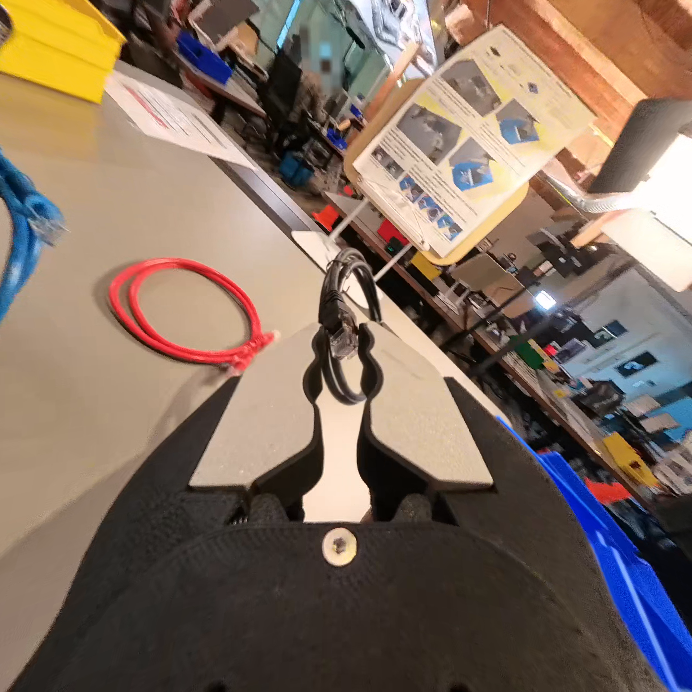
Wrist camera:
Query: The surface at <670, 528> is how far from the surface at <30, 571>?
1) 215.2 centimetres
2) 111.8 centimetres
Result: 1
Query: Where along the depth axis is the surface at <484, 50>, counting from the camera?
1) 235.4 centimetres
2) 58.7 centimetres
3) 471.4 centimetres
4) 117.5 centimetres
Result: 2
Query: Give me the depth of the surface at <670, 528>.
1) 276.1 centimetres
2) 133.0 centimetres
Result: 2
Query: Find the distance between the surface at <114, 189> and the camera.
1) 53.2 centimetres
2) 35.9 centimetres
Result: 2
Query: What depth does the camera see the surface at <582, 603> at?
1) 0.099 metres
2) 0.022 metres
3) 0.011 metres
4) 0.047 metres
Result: 4
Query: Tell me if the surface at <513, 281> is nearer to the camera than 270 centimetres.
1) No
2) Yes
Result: 2
